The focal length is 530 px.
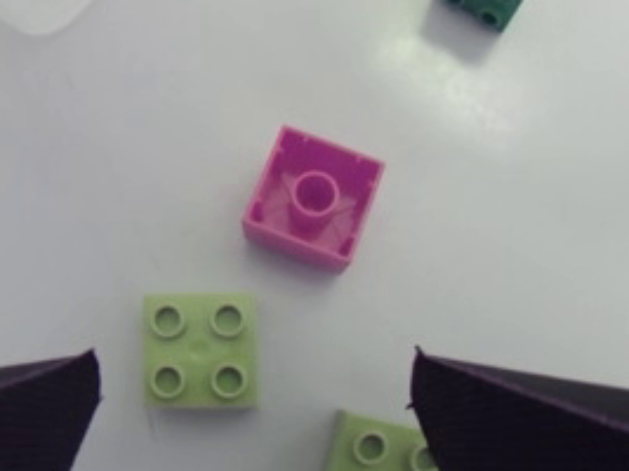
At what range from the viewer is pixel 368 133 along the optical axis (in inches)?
6.98

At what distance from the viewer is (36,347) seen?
150 mm

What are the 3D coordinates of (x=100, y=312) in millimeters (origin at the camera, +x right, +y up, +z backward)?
(-66, -24, -155)

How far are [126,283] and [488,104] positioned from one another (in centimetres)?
14.0

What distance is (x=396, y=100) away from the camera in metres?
0.181

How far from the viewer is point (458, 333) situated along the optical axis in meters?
0.164

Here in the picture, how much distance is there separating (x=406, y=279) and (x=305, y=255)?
1.41 inches

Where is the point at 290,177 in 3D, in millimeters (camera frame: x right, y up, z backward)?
(-7, 17, -159)

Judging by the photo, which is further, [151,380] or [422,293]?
[422,293]

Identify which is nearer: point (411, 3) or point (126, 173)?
point (126, 173)

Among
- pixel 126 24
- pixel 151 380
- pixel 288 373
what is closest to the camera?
pixel 151 380

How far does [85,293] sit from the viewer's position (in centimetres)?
15.6

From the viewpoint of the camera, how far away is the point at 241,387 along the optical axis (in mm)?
133

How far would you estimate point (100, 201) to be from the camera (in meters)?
0.164

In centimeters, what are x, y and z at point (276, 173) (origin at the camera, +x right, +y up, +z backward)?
(-1.1, 1.8, -15.7)

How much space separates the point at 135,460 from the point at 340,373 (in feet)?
0.223

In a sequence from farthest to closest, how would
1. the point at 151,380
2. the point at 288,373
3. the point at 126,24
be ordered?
the point at 126,24 > the point at 288,373 > the point at 151,380

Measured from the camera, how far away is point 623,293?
172 millimetres

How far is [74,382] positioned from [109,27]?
143mm

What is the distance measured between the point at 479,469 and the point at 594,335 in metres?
0.110

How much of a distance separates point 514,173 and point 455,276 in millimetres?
44

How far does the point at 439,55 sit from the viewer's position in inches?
7.39
